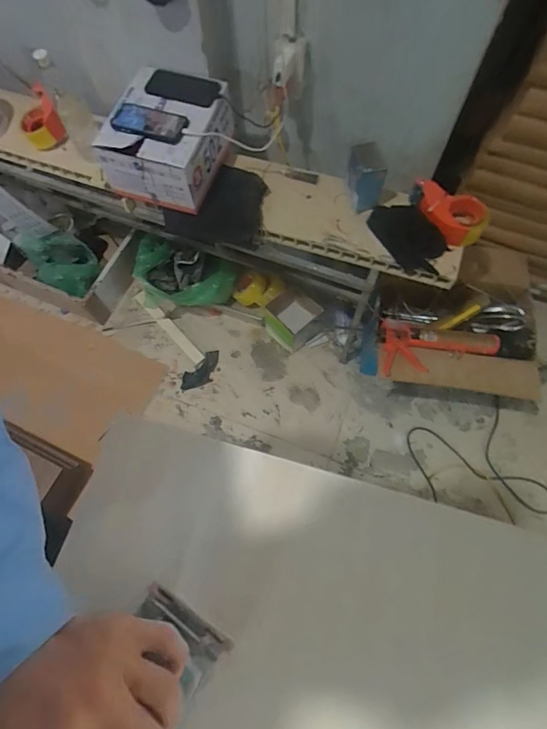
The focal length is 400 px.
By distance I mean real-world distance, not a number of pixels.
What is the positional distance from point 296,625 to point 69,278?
1.220m

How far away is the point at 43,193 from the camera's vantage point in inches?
54.79

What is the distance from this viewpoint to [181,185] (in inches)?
33.98

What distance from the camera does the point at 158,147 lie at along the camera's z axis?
0.830 metres

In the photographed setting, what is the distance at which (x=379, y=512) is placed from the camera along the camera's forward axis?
42.7 centimetres

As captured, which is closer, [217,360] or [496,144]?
[496,144]

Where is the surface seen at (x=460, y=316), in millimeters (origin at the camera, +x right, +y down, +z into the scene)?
(512, -132, 1109)

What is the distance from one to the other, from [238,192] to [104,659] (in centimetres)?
90.9

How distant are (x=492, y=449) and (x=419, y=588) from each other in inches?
37.29

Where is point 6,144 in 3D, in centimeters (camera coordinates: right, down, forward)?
(-67.0, -55.3, 101.6)

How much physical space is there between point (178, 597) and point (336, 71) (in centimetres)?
106.1

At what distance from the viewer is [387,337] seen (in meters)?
1.070

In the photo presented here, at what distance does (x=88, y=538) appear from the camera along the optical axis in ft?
1.417

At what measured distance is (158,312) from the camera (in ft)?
4.609

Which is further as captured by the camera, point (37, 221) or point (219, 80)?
point (37, 221)

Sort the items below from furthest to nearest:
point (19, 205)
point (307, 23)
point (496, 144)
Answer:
point (19, 205) > point (496, 144) > point (307, 23)

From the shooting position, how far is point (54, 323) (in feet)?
4.774

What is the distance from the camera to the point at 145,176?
34.43 inches

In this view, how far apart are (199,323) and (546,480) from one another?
46.03 inches

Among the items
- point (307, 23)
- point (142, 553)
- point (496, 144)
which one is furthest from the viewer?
point (496, 144)

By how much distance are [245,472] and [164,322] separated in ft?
3.450

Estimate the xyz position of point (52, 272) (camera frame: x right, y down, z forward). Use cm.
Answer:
(-70.0, -29.0, 128.1)
